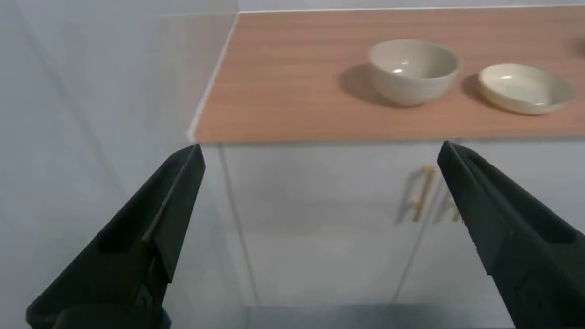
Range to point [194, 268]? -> 50.3 centimetres
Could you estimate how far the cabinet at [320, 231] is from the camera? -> 66.3 centimetres
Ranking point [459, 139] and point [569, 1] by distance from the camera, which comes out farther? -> point [569, 1]
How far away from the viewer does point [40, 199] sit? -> 20.6 centimetres
